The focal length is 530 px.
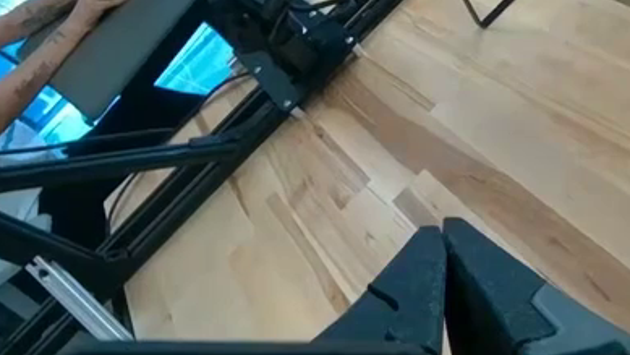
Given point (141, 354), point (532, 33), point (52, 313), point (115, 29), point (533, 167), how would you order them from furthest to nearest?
point (115, 29) > point (52, 313) > point (532, 33) > point (533, 167) > point (141, 354)

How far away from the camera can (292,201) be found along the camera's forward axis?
59.0cm

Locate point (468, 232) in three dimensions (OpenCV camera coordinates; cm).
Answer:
(2.8, 1.0, 9.3)

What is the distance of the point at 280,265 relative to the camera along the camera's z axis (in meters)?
0.552

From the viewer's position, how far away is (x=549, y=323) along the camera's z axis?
0.060m

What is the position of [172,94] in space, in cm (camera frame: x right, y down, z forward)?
(-22.8, -13.6, 88.6)

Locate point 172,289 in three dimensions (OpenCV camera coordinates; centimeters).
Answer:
(-16.1, 12.8, 64.2)

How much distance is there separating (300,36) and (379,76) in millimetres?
110

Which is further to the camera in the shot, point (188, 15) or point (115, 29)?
point (115, 29)

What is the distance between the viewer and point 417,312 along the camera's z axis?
6.6 centimetres

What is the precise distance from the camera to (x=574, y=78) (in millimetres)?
438

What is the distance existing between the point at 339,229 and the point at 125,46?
609 mm

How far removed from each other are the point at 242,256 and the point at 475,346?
1.746ft

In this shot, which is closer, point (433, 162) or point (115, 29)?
point (433, 162)

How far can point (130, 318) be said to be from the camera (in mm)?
663

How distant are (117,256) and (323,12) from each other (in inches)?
16.02

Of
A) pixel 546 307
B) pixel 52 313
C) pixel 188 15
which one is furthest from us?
pixel 188 15

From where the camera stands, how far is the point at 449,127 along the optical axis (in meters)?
0.502

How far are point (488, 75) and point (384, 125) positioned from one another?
0.400 ft

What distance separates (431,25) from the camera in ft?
1.938

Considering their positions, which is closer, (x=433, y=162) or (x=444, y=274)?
(x=444, y=274)

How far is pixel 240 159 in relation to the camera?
68.2cm

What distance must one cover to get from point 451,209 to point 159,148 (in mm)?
358
